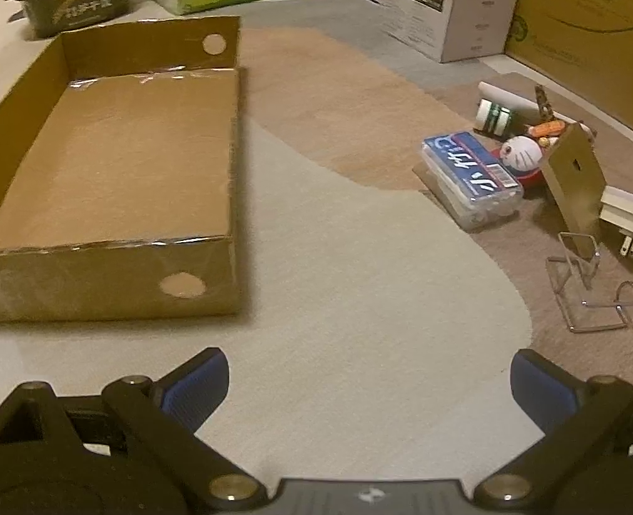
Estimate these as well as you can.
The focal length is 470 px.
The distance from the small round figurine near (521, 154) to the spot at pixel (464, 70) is twenty-four centimetres.
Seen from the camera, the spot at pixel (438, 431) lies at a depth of twenty-three centimetres.
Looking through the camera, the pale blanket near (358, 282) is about thirty centimetres away.
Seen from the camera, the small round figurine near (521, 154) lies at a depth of thirty-five centimetres.
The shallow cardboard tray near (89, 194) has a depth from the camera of thirty-four centimetres.
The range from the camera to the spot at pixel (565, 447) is seven centimetres.
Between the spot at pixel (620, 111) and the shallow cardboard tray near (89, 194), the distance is sixty centimetres.
